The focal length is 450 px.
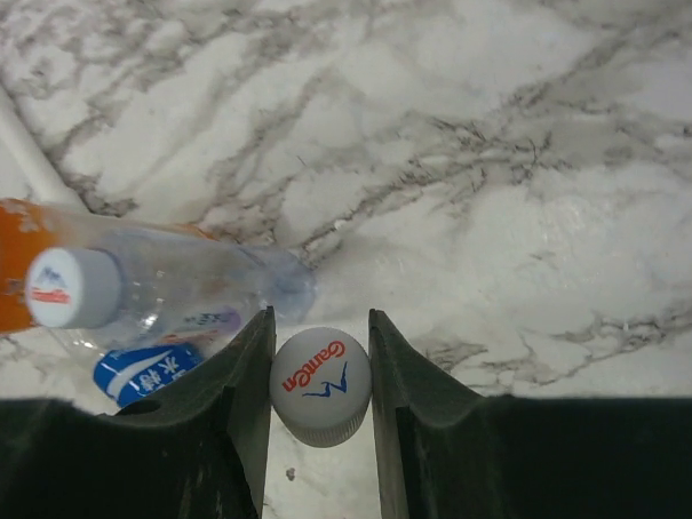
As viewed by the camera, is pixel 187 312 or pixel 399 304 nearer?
pixel 187 312

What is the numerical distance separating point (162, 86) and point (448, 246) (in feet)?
0.925

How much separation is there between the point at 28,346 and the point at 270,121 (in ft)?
1.087

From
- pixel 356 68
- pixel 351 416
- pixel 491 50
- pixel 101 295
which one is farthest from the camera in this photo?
pixel 356 68

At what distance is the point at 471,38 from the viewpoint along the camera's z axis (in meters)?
0.295

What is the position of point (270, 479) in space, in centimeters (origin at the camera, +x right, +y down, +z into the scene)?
(-5.7, 16.6, 33.4)

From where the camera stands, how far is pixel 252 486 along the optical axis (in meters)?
0.104

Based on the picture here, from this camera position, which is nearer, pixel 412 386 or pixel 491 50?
pixel 412 386

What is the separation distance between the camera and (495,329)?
28.2 centimetres

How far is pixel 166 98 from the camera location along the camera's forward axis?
0.385m

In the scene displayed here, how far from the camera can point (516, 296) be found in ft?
0.915

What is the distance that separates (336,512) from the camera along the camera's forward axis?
0.314 metres

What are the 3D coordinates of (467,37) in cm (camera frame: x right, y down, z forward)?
(8.0, -14.7, 29.6)

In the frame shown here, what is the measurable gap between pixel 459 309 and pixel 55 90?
433 millimetres

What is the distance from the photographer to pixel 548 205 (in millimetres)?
275

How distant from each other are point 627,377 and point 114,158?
0.431m

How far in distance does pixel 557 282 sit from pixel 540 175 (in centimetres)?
6.7

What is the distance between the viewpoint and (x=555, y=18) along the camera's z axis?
277 mm

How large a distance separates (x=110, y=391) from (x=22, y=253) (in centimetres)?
15.1

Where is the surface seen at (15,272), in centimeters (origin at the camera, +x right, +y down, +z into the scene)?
(-14.7, 0.6, 19.7)

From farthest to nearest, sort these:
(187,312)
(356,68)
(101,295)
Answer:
1. (356,68)
2. (187,312)
3. (101,295)

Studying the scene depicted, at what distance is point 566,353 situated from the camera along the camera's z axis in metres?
0.268

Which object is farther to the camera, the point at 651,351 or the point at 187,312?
the point at 651,351
